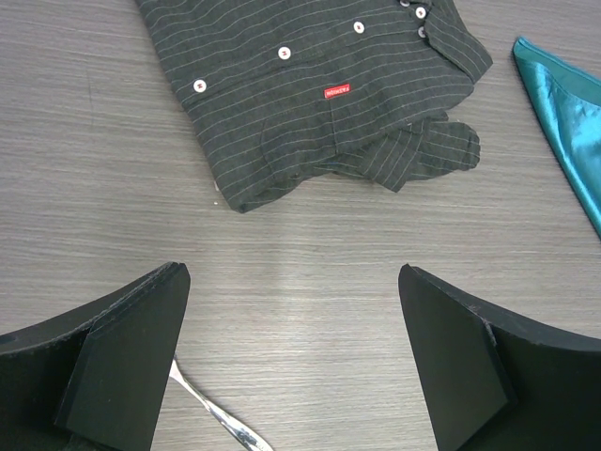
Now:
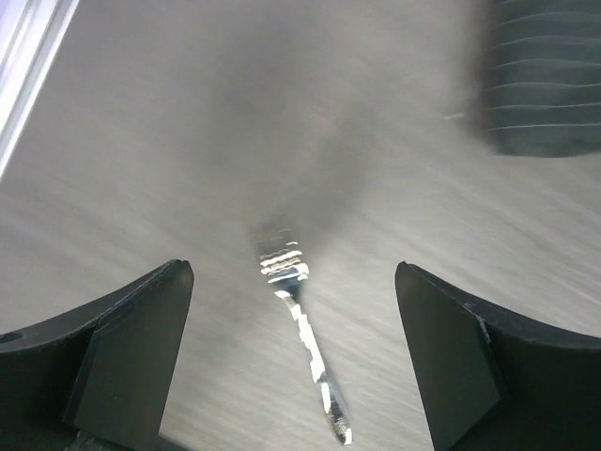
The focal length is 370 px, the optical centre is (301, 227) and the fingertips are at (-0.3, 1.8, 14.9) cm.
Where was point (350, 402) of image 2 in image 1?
[257, 427]
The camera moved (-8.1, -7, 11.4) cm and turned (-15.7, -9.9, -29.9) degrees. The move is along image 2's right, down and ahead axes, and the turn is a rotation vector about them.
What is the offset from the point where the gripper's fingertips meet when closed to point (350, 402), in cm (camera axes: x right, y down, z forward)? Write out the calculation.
Match in image 1: (257, 427)
Lens distortion: small
Corrected for the turn = (257, 427) rotated by (15.7, 9.9, 29.9) degrees = (261, 285)
Parallax in y = 285 - 402 = -117 px
Pixels from centre = 285 - 227 = 58 px
Depth = (focal length · move down - pixels from centre · move ahead) / parallax = (370 · (-7) - 58 · 11.4) / (-117) = (-2590 - 661.2) / (-117) = -3251.2 / (-117) = 27.8 cm
Right of the camera ≈ 3.7 cm
Down from the camera ≈ 13.3 cm
Offset = (right, down, depth) - fingertips = (3.7, 13.3, 27.8) - (-0.3, 1.8, 14.9) = (4.0, 11.5, 12.9) cm
Between the fingers? no
